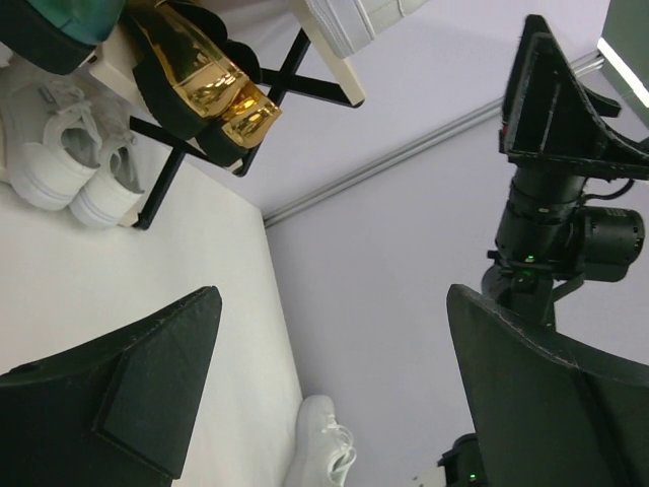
Prompt: tcp to the sole at (x=46, y=46) along the approach axis, how far
Response: About 214 millimetres

